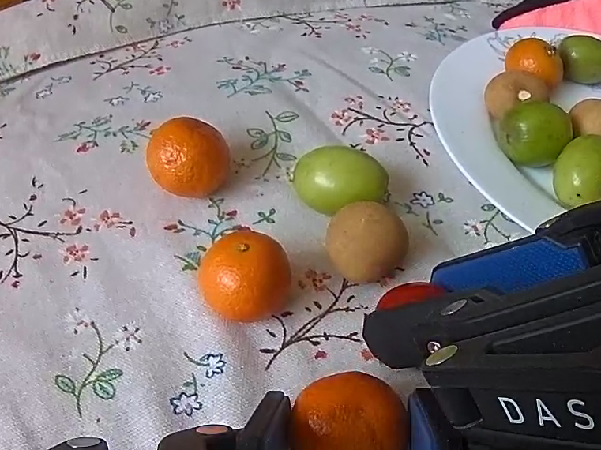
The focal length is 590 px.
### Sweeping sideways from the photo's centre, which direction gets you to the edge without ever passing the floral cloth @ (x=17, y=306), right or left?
right

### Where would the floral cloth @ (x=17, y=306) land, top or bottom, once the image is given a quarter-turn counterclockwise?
bottom

